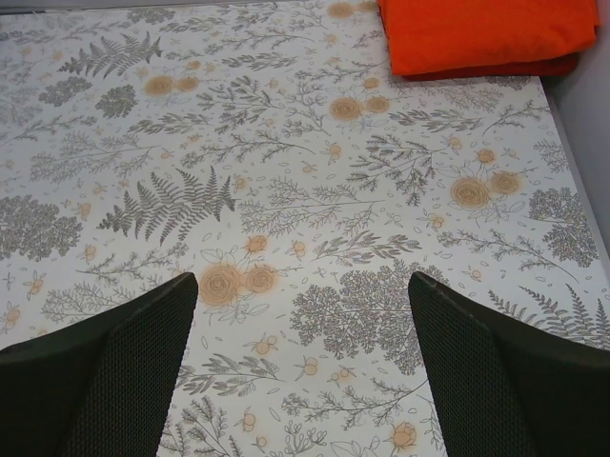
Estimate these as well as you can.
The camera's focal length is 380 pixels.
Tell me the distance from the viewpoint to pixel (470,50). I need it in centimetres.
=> 44.1
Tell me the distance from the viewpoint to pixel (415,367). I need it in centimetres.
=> 32.5
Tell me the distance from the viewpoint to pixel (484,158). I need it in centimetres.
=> 41.8
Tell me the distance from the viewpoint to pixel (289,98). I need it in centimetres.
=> 48.4
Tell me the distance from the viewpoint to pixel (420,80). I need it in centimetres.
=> 48.1
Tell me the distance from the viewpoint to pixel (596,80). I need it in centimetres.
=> 41.9
